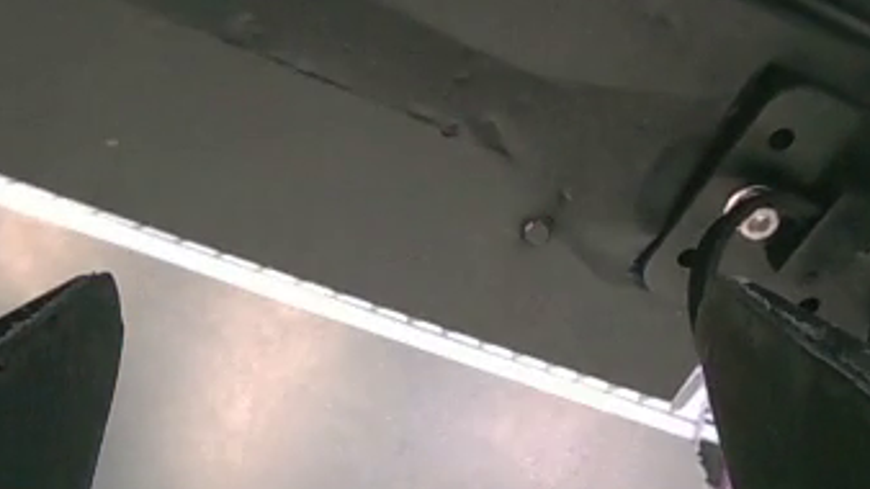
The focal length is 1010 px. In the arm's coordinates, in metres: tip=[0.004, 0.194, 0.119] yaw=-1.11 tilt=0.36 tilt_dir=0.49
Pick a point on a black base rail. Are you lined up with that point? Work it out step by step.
Black base rail: pixel (356, 50)
Where the gripper would land: (419, 36)
Gap right in the image: about -0.015 m
Gap up in the image: about -0.004 m
Image right, in the arm's axes = (cos(yaw), sin(yaw)) = (cos(-1.11), sin(-1.11)) = (0.445, -0.896)
Image up, in the arm's axes = (-sin(yaw), cos(yaw)) = (0.896, 0.445)
Move = gap right * image right + gap up * image up = -0.015 * (0.445, -0.896) + (-0.004) * (0.896, 0.445) = (-0.010, 0.012) m
Target = tip + move = (0.004, 0.194) + (-0.010, 0.012) = (-0.006, 0.206) m
Distance to move = sqrt((-0.010)^2 + 0.012^2) = 0.016 m
Lined up (within 0.02 m)? 0.016 < 0.02, so yes
